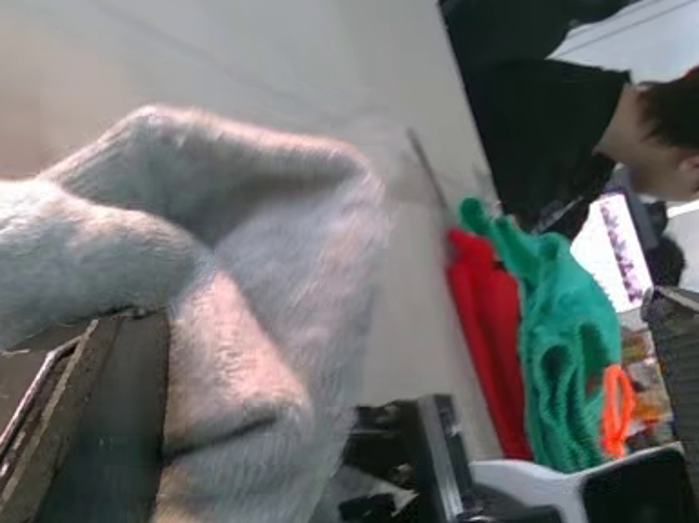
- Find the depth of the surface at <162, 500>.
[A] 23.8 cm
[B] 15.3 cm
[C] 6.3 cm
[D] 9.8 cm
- D
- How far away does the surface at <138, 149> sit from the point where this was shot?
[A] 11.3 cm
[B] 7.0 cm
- A
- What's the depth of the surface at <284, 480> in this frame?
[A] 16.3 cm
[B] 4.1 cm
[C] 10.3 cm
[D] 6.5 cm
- C
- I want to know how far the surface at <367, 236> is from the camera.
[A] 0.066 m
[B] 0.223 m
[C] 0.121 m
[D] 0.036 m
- C
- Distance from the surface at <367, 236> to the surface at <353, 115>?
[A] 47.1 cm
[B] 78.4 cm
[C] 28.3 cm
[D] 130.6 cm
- C
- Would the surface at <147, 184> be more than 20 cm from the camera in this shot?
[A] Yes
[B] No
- B
